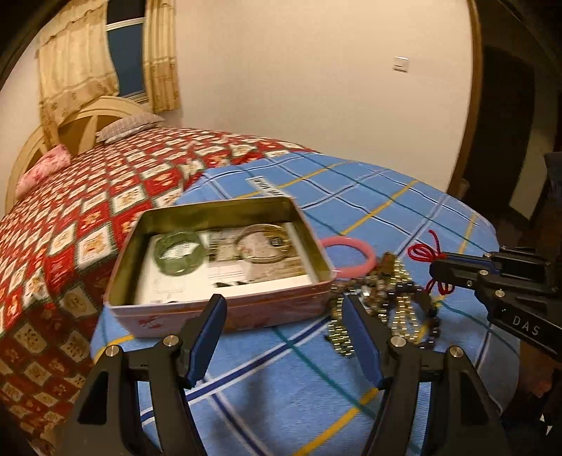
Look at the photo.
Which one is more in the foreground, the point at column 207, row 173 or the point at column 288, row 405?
the point at column 288, row 405
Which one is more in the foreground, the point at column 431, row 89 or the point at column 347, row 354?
the point at column 347, row 354
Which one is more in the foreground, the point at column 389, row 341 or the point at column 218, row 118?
the point at column 389, row 341
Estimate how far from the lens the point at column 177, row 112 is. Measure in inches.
71.5 inches
